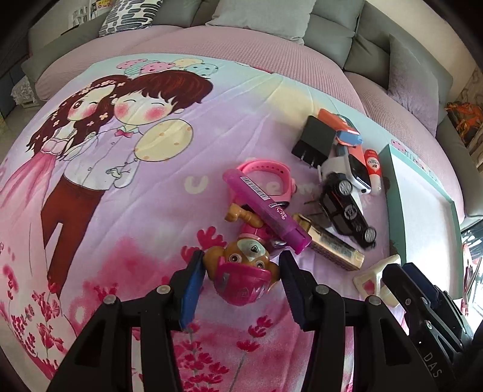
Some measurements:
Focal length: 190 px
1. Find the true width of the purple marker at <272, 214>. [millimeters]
14
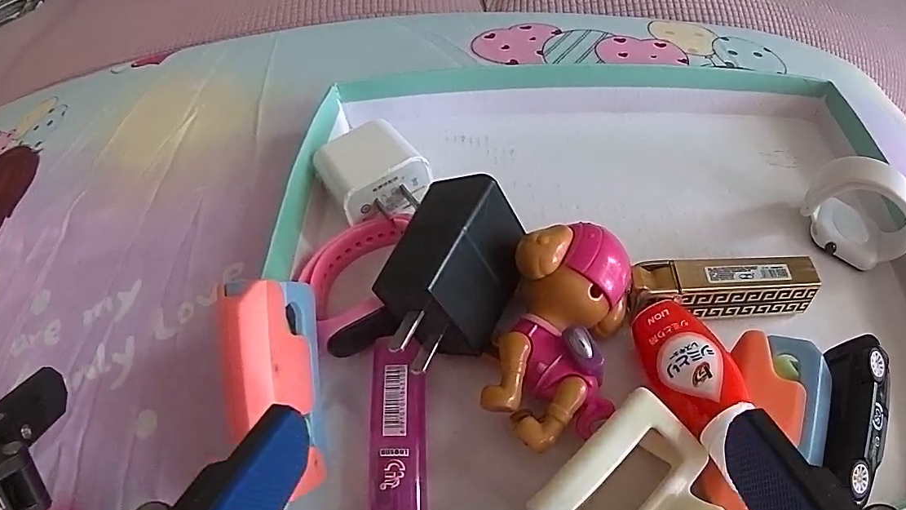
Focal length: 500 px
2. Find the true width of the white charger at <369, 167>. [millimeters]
40
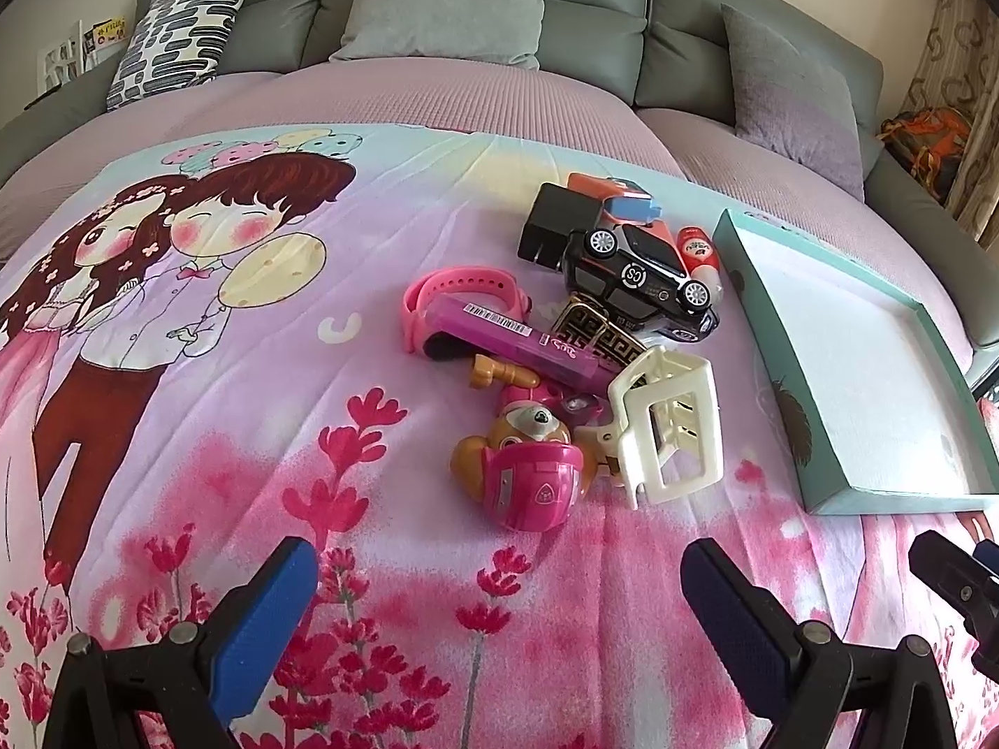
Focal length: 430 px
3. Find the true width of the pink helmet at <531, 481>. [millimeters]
29
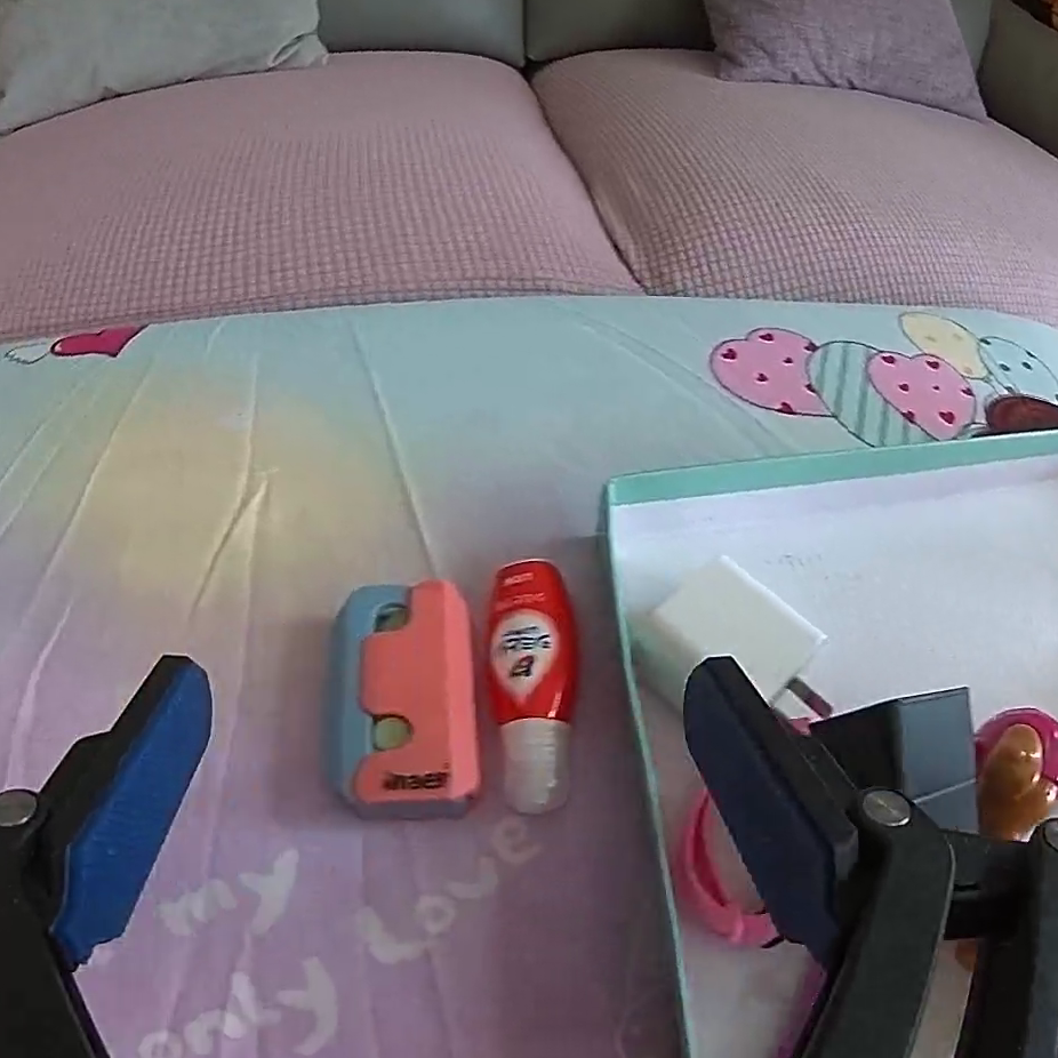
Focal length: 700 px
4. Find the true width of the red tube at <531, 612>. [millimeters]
24
